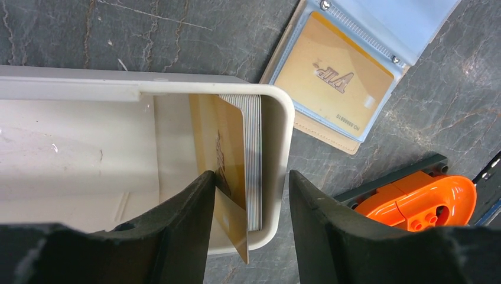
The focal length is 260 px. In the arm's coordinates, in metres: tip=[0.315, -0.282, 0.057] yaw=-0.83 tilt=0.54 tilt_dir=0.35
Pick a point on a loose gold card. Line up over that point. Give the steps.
Loose gold card: pixel (230, 148)
Spot straight below the gripper: (251, 174)
Error right in the image ≈ -0.013 m
Error up in the image ≈ 0.024 m
Image right, in the arm's axes = (cos(yaw), sin(yaw)) = (cos(-0.83), sin(-0.83)) = (0.675, -0.738)
Image up, in the arm's axes = (-sin(yaw), cos(yaw)) = (0.738, 0.675)
Move = error right · image right + error up · image up = -0.013 · (0.675, -0.738) + 0.024 · (0.738, 0.675) = (0.009, 0.026) m
New position = tip + move = (0.315, -0.282) + (0.009, 0.026) = (0.324, -0.256) m
Length of the move = √(0.009² + 0.026²) = 0.028 m
Lined up already (within 0.02 m)? 0.028 ≥ 0.02, so no
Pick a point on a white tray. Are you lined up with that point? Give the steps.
White tray: pixel (88, 89)
Spot straight below the gripper: (251, 174)
Error right in the image ≈ -0.066 m
Error up in the image ≈ 0.057 m
Image right, in the arm's axes = (cos(yaw), sin(yaw)) = (cos(-0.83), sin(-0.83)) = (0.675, -0.738)
Image up, in the arm's axes = (-sin(yaw), cos(yaw)) = (0.738, 0.675)
Move = error right · image right + error up · image up = -0.066 · (0.675, -0.738) + 0.057 · (0.738, 0.675) = (-0.002, 0.087) m
New position = tip + move = (0.315, -0.282) + (-0.002, 0.087) = (0.313, -0.195) m
Length of the move = √((-0.002)² + 0.087²) = 0.087 m
Lined up (within 0.02 m)? 0.087 ≥ 0.02, so no
